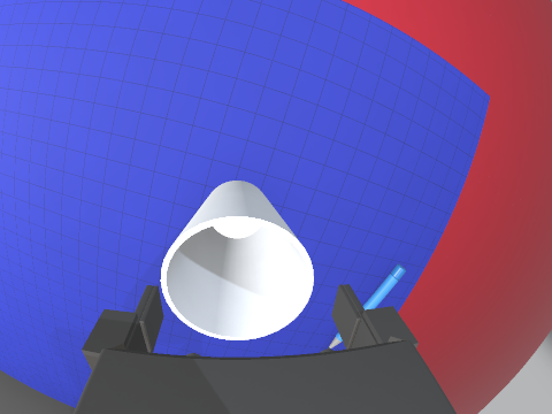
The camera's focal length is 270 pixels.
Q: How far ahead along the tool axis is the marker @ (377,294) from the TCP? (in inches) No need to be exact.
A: Around 5 inches forward.
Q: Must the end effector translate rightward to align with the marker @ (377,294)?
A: yes
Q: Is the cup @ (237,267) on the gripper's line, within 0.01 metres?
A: no
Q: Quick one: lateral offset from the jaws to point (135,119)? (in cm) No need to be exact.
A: Just about 9 centimetres to the left.
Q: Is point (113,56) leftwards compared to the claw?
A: yes
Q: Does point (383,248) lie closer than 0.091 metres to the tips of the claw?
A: no
